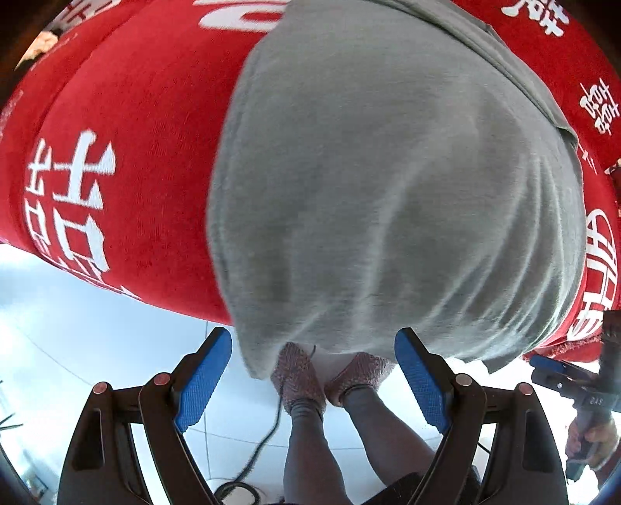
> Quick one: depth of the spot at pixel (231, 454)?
Measured from the camera, the spot at pixel (231, 454) is 70.0 centimeters away.
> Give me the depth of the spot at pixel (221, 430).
From the lens, the spot at pixel (221, 430) is about 69.6 centimeters away.
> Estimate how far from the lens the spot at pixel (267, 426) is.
The distance from the camera to the spot at pixel (267, 426) is 72.1 centimeters.
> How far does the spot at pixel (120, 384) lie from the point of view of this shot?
Along the camera's viewing axis, the spot at pixel (120, 384) is 65.0 centimeters out.
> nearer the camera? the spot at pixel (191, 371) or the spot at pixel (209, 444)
Measured from the camera, the closer of the spot at pixel (191, 371) and the spot at pixel (209, 444) is the spot at pixel (191, 371).
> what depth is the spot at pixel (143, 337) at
The spot at pixel (143, 337) is at a depth of 68.1 centimeters.
